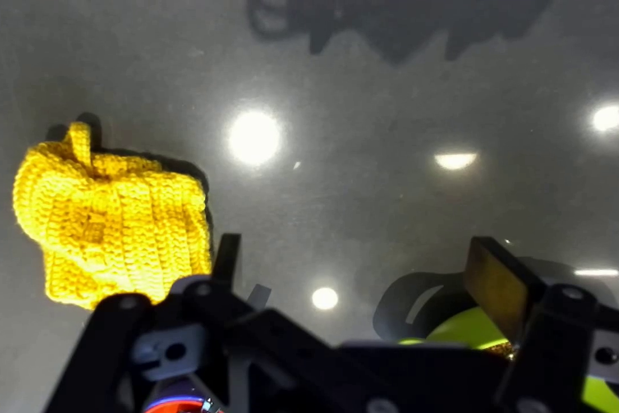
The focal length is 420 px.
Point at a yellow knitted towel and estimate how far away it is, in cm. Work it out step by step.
Location: (109, 211)
Edges: (18, 221), (204, 203)
Span in pixels = √((204 - 18)² + (221 - 203)²) = 187 px
Real span ≈ 16.1 cm
Depth = focal length × real span / span in pixels = 420 × 16.1 / 187 = 36.2 cm
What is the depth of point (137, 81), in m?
0.354
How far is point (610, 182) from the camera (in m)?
0.362
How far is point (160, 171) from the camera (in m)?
0.374
